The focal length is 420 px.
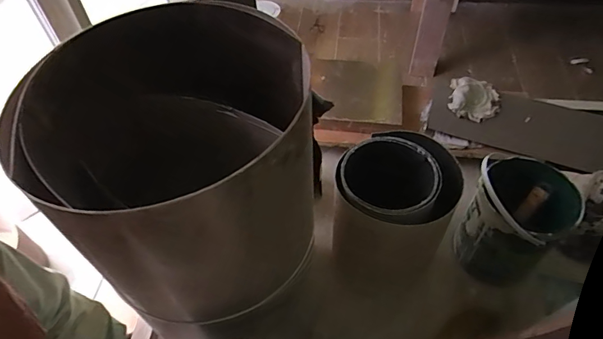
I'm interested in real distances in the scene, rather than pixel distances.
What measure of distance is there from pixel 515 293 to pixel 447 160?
0.39m

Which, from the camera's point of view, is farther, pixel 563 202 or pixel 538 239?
pixel 563 202

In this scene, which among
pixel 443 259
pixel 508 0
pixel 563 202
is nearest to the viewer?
pixel 563 202

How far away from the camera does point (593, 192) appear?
0.92 metres

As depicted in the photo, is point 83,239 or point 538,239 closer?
point 83,239

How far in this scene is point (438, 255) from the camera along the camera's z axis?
943mm

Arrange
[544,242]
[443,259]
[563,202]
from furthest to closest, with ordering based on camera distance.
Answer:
[443,259]
[563,202]
[544,242]

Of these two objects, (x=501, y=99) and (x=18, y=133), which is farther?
(x=501, y=99)

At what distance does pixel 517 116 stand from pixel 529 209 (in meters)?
0.38

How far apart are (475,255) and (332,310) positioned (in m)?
0.32

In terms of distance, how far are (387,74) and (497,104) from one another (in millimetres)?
312

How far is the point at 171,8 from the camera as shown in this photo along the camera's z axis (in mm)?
499

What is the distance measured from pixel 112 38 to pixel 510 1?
2626 millimetres

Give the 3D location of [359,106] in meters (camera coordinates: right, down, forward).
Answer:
(0.153, -0.167, 1.115)

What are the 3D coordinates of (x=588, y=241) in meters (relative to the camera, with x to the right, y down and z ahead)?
(0.635, 0.160, 0.926)

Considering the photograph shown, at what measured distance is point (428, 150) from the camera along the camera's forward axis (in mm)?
729

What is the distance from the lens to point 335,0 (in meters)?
2.44

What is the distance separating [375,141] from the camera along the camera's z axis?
0.75 metres

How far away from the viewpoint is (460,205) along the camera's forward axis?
98.6 centimetres

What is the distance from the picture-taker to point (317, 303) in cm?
87.0

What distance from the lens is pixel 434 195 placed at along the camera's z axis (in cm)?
66.5

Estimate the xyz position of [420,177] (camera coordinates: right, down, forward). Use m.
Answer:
(0.209, 0.014, 0.734)
